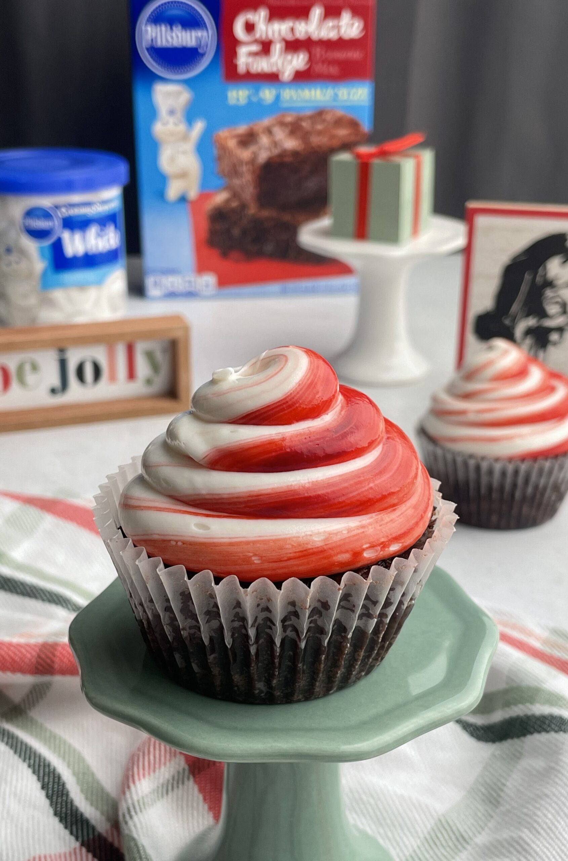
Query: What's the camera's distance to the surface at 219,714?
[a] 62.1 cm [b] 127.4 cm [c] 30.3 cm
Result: c
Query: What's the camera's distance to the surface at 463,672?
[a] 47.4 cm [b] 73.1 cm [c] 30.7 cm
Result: c
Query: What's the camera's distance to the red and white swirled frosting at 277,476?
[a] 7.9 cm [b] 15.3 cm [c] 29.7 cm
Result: c
